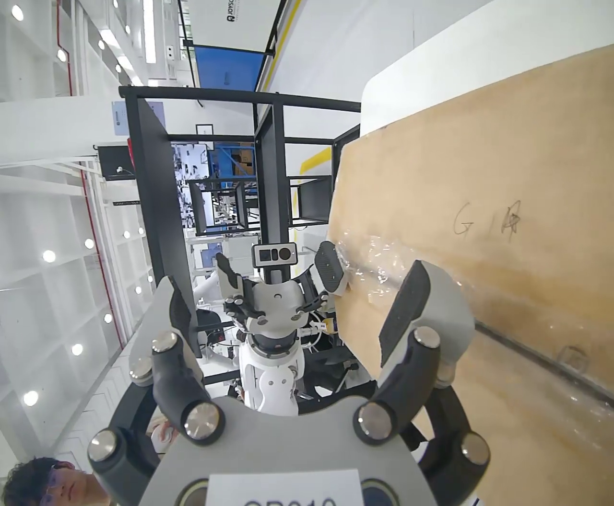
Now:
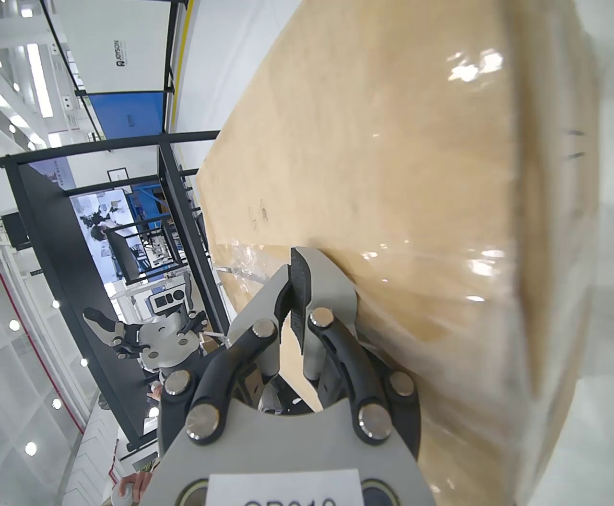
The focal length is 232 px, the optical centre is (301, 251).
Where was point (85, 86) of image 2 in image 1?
[192, 38]
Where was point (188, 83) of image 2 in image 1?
[291, 48]
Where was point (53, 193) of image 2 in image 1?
[159, 134]
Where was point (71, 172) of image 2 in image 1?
[164, 119]
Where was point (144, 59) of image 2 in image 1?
[253, 17]
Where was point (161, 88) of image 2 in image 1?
[263, 49]
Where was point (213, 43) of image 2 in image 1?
[328, 9]
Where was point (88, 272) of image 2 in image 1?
[173, 214]
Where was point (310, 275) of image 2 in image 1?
moved
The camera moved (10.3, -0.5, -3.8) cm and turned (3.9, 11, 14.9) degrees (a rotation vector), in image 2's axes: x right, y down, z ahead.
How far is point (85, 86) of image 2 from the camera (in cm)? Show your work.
Same point in image 1: (192, 38)
Lens distortion: too large to triangulate
Estimated depth ≈ 177.8 cm
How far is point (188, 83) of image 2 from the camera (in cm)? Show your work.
Same point in image 1: (291, 48)
Lens distortion: too large to triangulate
Estimated depth ≈ 185.0 cm
